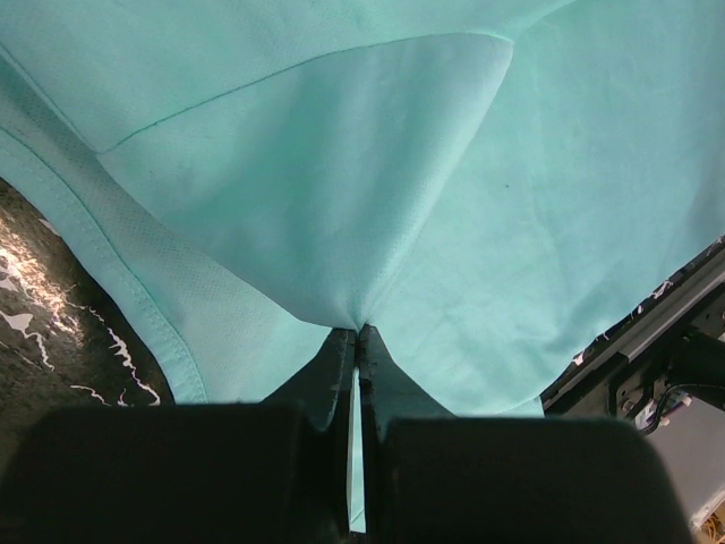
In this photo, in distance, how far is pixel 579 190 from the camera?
0.31 meters

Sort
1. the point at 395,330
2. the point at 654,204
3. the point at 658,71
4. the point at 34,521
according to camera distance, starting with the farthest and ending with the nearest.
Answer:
the point at 654,204
the point at 658,71
the point at 395,330
the point at 34,521

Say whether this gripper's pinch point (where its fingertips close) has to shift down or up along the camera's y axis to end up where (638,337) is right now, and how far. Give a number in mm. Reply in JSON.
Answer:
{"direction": "down", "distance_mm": 41}

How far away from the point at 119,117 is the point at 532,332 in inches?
11.78

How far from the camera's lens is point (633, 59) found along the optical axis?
29.1 cm

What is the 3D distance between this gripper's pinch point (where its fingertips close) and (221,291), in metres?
0.09

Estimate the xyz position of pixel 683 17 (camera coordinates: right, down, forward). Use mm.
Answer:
(220, -178, 302)

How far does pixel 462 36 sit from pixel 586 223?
18.1 centimetres

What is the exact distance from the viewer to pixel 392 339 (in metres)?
0.27

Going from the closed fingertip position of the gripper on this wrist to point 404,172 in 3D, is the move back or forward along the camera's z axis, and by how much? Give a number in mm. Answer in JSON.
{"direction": "forward", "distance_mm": 49}

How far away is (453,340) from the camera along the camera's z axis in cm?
29.6

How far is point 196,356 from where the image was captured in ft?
0.69

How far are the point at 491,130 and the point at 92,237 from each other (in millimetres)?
207

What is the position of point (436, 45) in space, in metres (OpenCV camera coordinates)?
(0.034, -0.107, 0.204)

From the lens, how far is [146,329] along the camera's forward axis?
7.61 inches

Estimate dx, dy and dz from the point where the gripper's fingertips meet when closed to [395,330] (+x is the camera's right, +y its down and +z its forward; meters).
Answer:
(0.021, 0.013, 0.118)

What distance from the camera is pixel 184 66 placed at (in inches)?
6.60

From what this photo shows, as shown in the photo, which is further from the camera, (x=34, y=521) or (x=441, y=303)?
(x=441, y=303)

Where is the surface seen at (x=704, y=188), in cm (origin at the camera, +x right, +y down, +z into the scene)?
(30.6, -7.9, 39.3)

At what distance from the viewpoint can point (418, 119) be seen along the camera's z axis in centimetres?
20.2

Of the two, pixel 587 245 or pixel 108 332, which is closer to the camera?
pixel 108 332

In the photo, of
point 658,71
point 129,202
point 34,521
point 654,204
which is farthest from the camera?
point 654,204

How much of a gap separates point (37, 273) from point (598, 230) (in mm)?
350

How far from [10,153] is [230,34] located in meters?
0.09

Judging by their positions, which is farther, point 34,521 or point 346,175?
point 346,175

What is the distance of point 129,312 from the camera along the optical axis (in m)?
0.19

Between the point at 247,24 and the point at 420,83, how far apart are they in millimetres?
79
